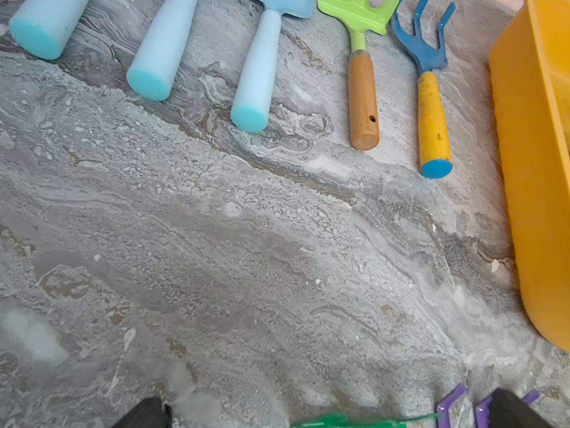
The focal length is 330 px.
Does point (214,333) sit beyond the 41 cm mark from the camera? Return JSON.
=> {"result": false}
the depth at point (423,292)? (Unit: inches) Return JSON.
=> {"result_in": 9.1}
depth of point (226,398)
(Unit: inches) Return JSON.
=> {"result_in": 7.1}
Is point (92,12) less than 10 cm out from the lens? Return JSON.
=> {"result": false}
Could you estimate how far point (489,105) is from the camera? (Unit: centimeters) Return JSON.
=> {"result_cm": 32.9}
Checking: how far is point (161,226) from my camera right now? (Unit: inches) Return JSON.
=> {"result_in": 8.2}
